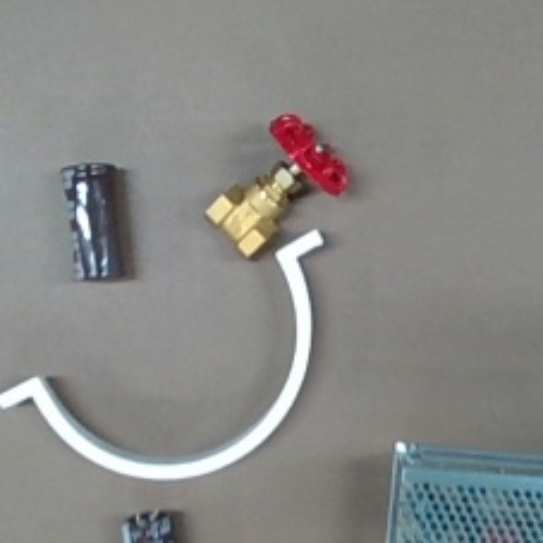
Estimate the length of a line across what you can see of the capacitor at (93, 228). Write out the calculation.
True size ≈ 6.3 cm
Endpoints: (87, 163), (98, 280)
Apparent size = √((98 − 87)² + (280 − 163)²) = 118 px
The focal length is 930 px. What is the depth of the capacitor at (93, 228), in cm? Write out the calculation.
Depth = focal length × true size / apparent size = 930 × 6.3 / 118 = 49.7 cm
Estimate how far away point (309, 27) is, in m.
0.506
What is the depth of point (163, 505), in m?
0.537
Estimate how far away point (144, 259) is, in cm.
52.2
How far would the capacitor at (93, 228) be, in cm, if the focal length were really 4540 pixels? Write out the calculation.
Depth = focal length × true size / apparent size = 4540 × 6.3 / 118 = 242.4 cm
